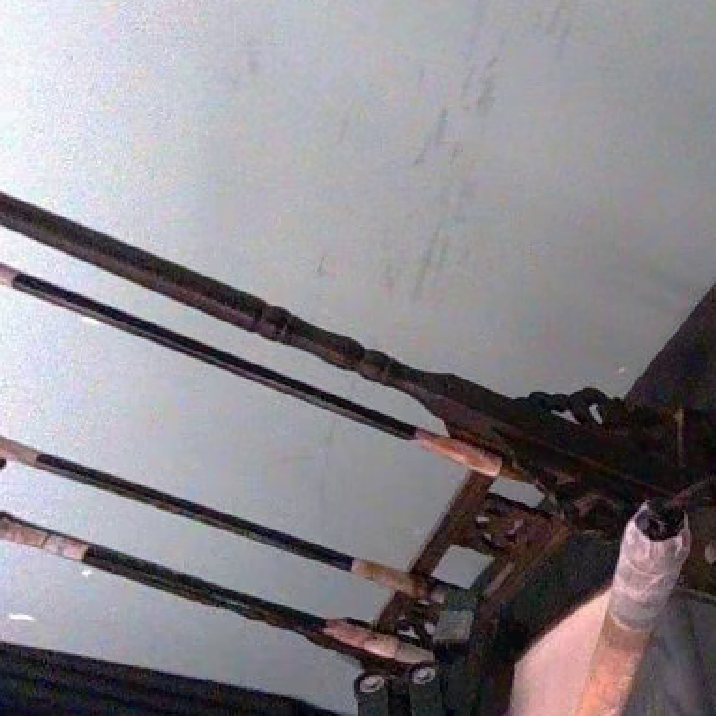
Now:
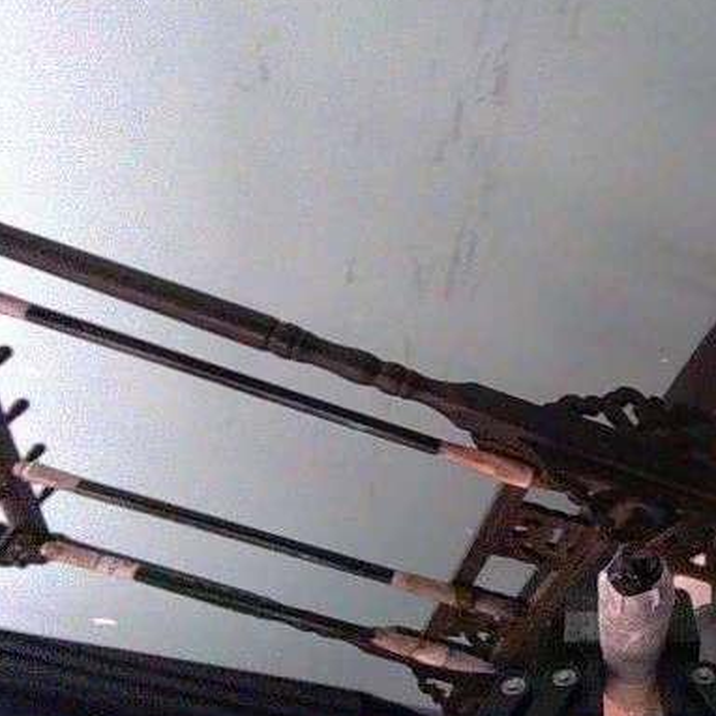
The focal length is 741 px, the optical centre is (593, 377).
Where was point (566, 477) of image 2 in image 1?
[534, 467]
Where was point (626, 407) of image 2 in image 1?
[592, 406]
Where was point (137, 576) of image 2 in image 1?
[86, 557]
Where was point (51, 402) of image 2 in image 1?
out of view
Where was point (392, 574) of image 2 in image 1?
[352, 561]
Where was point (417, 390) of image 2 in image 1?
[396, 378]
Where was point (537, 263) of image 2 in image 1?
[506, 269]
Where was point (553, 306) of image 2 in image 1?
[519, 311]
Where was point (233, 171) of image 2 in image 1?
[212, 159]
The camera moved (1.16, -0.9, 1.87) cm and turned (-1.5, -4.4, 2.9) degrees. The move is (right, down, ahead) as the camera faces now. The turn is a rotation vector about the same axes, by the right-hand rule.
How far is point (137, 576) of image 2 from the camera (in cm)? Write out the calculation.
In image 1: (86, 557)
Lens distortion: small
Without the rotation = (86, 557) rotated by (1.5, 4.4, -2.9) degrees = (177, 551)
Shift in x = 177 − 137 = 40 px
Pixels from centre = 177 − 593 = -416 px
Depth = (focal length × move right − pixels from centre × move ahead) ÷ shift = (741 × 1.16 − (-416) × 1.87) ÷ 40 = (859.56 − (-777.92)) ÷ 40 = 1637.48 ÷ 40 = 40.9 cm
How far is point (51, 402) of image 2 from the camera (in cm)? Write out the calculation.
In image 1: out of view, so can't triangulate
Depth by eye ≈ 59.5 cm
